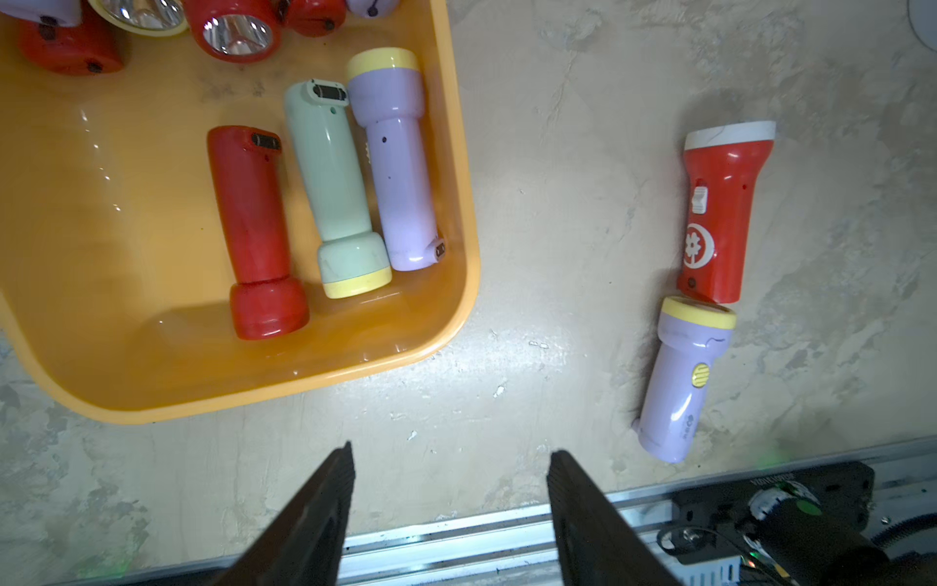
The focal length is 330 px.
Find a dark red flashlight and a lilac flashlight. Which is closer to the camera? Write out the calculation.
Dark red flashlight: pixel (235, 27), depth ≈ 17.9 cm
Lilac flashlight: pixel (694, 324), depth ≈ 24.1 cm
Depths: 17.9 < 24.1
Answer: dark red flashlight
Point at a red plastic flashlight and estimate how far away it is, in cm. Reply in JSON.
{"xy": [268, 298], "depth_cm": 20.7}
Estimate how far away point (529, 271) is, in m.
0.258
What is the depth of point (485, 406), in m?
0.274
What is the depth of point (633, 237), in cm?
26.1
